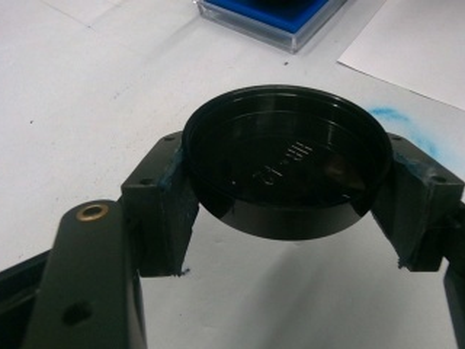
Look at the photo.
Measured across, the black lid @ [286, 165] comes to 59 mm.
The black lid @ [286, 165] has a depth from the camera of 105 mm.
